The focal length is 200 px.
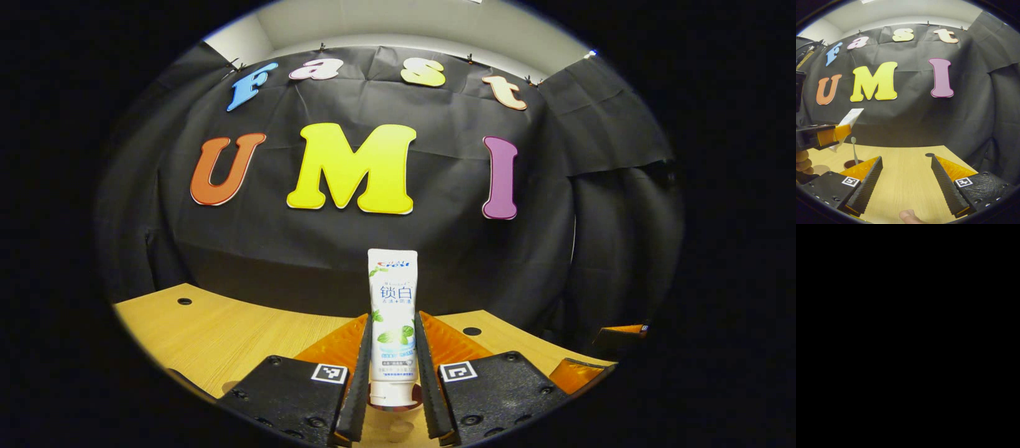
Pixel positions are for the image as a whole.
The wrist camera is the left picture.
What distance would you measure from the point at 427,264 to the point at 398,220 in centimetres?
15.7

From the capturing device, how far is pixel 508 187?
1.777ft

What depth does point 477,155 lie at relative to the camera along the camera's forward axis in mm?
542

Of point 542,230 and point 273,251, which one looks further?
point 542,230

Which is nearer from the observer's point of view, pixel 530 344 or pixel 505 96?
pixel 530 344

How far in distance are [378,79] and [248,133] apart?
19.84 inches

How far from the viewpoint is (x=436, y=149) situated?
540mm

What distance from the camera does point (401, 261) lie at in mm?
140

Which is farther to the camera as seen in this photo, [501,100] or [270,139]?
[501,100]

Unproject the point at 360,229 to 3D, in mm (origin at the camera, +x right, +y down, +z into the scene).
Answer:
(-89, -1, 497)

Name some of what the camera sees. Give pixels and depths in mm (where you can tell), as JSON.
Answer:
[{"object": "toothpaste", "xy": [391, 311], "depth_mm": 121}, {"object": "wooden desktop", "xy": [236, 330]}]

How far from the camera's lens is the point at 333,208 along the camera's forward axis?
19.21 inches

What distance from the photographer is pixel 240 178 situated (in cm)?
43.0

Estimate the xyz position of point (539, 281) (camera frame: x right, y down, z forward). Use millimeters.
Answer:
(523, 214, 560)

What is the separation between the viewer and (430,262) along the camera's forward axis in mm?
522

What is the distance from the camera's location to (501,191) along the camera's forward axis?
1.772ft

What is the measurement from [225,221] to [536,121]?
3.778 ft

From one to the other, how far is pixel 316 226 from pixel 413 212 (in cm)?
25.6
